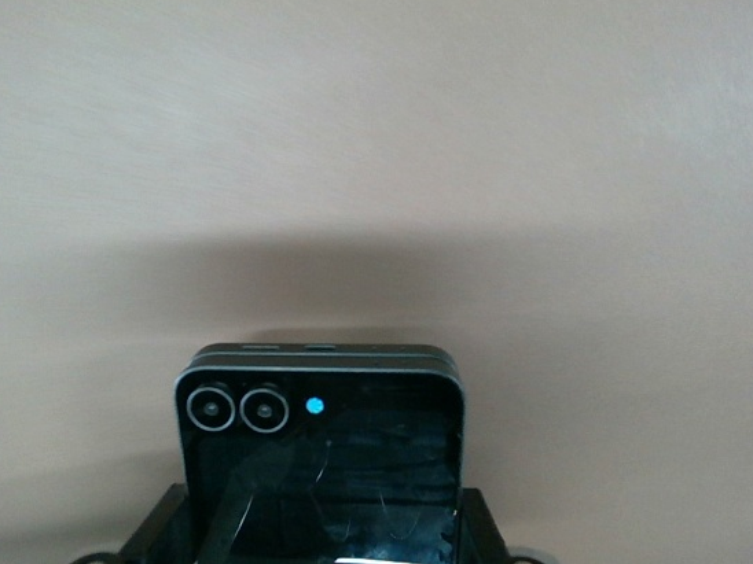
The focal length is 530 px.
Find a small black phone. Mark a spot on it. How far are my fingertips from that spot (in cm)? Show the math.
Where the fingertips would meet: at (325, 507), depth ≈ 16.4 cm
Small black phone: at (322, 448), depth ≈ 13.5 cm
Forward = object depth − fingertip depth = 13.5 − 16.4 = -2.9 cm
Right of the fingertips ≈ 0.1 cm
Down from the fingertips ≈ -2.6 cm
Straight-line distance = √(forward² + right² + down²) = √((-2.9)² + 0.1² + (-2.6)²) = 3.9 cm
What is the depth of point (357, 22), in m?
0.158
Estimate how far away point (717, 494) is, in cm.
21.3
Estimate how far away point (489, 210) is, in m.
0.175
